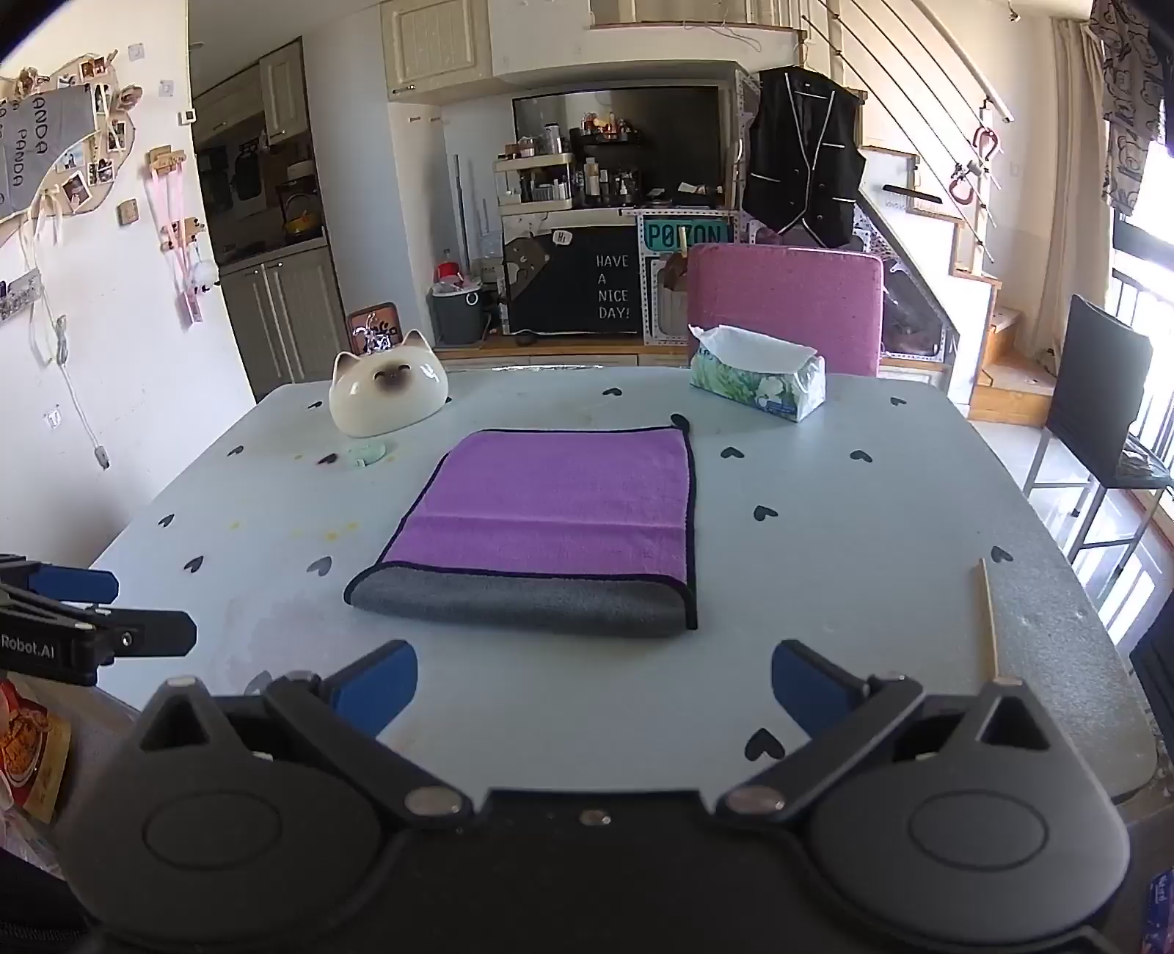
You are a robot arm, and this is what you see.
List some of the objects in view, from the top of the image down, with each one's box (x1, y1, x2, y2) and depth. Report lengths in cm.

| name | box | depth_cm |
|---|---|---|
| black leather vest | [742, 67, 865, 248] | 161.1 |
| black letter board | [506, 223, 643, 334] | 217.0 |
| pink chair | [688, 244, 883, 376] | 177.2 |
| gray trash bin | [428, 283, 486, 346] | 236.1 |
| tissue pack | [690, 325, 825, 422] | 63.4 |
| white cat-shaped container | [329, 329, 448, 437] | 67.6 |
| purple and gray towel | [344, 415, 697, 635] | 50.5 |

